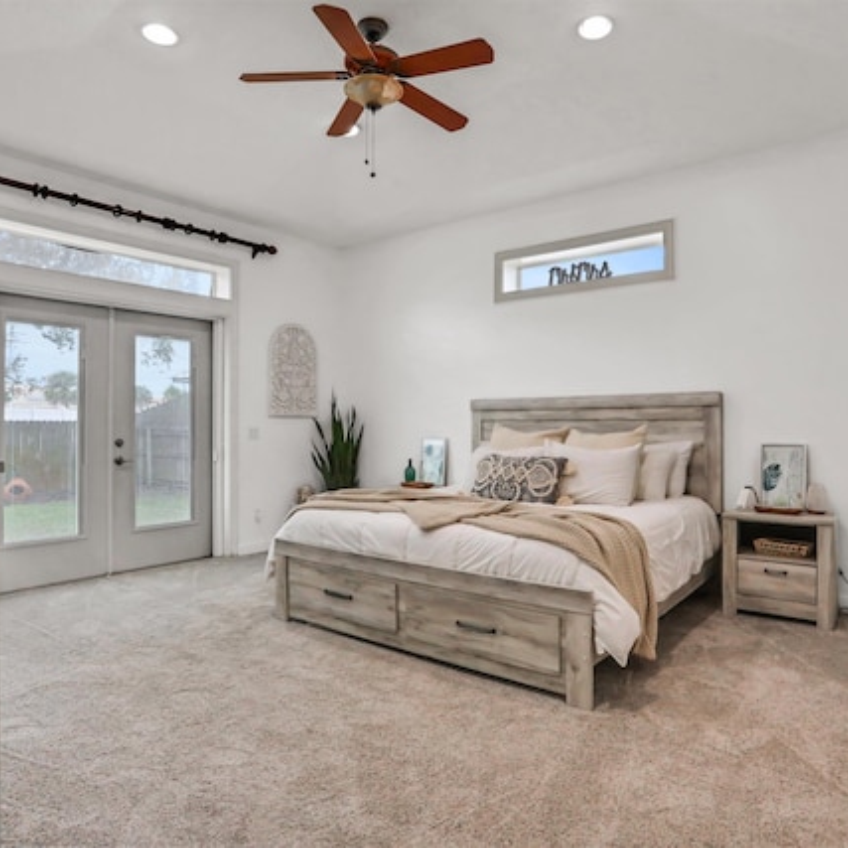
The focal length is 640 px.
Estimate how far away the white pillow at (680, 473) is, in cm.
402.3
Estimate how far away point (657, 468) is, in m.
3.936
